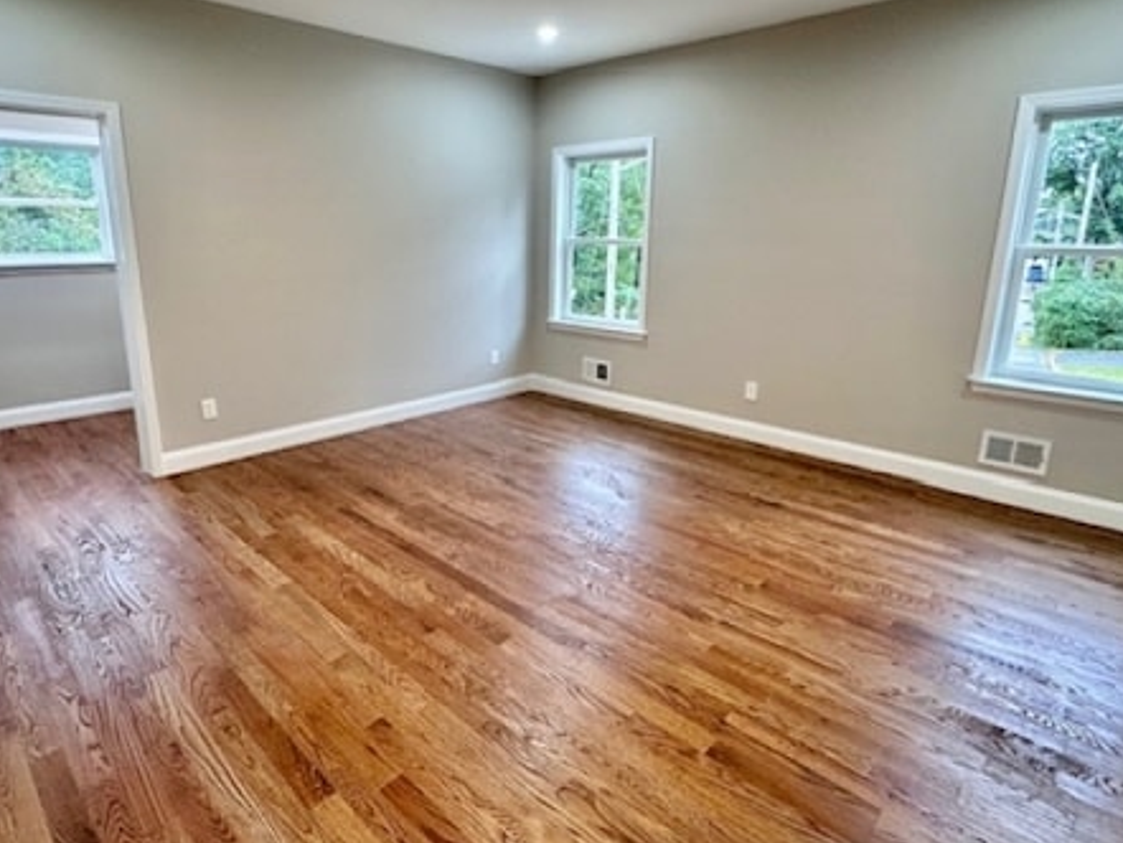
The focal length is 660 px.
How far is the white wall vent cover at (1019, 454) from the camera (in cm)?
343.8
